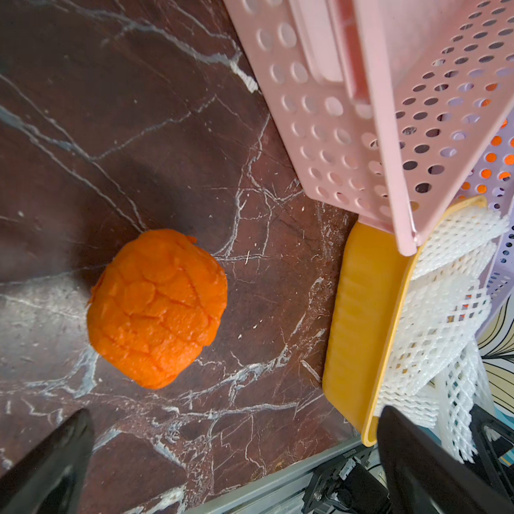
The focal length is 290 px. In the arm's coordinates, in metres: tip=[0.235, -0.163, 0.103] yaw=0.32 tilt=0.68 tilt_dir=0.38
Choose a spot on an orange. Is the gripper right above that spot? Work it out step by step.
Orange: pixel (159, 291)
Spot straight below the gripper: (186, 361)
Offset right in the image ≈ -0.004 m
Offset up in the image ≈ 0.029 m
Image right, in the arm's axes = (cos(yaw), sin(yaw)) = (cos(0.32), sin(0.32)) = (0.949, 0.315)
Image up, in the arm's axes = (-sin(yaw), cos(yaw)) = (-0.315, 0.949)
Move = offset right · image right + offset up · image up = -0.004 · (0.949, 0.315) + 0.029 · (-0.315, 0.949) = (-0.013, 0.026) m
Goal = tip + move = (0.235, -0.163) + (-0.013, 0.026) = (0.222, -0.137) m
Length of the move = √((-0.013)² + 0.026²) = 0.029 m
Lined up (within 0.02 m)? 0.029 ≥ 0.02, so no
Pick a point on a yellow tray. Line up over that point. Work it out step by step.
Yellow tray: pixel (377, 272)
Spot straight below the gripper: (186, 361)
Offset right in the image ≈ 0.176 m
Offset up in the image ≈ -0.024 m (measured parallel to the ground, though from here the point appears above the landing spot)
Image right, in the arm's axes = (cos(yaw), sin(yaw)) = (cos(0.32), sin(0.32)) = (0.949, 0.315)
Image up, in the arm's axes = (-sin(yaw), cos(yaw)) = (-0.315, 0.949)
Move = offset right · image right + offset up · image up = 0.176 · (0.949, 0.315) + (-0.024) · (-0.315, 0.949) = (0.175, 0.033) m
Goal = tip + move = (0.235, -0.163) + (0.175, 0.033) = (0.410, -0.130) m
Length of the move = √(0.175² + 0.033²) = 0.178 m
Lined up before the move (within 0.02 m)? 0.178 ≥ 0.02, so no
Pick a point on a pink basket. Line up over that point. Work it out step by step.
Pink basket: pixel (428, 65)
Spot straight below the gripper: (186, 361)
Offset right in the image ≈ 0.247 m
Offset up in the image ≈ 0.117 m
Image right, in the arm's axes = (cos(yaw), sin(yaw)) = (cos(0.32), sin(0.32)) = (0.949, 0.315)
Image up, in the arm's axes = (-sin(yaw), cos(yaw)) = (-0.315, 0.949)
Move = offset right · image right + offset up · image up = 0.247 · (0.949, 0.315) + 0.117 · (-0.315, 0.949) = (0.198, 0.189) m
Goal = tip + move = (0.235, -0.163) + (0.198, 0.189) = (0.433, 0.026) m
Length of the move = √(0.198² + 0.189²) = 0.274 m
Lined up before the move (within 0.02 m)? 0.274 ≥ 0.02, so no
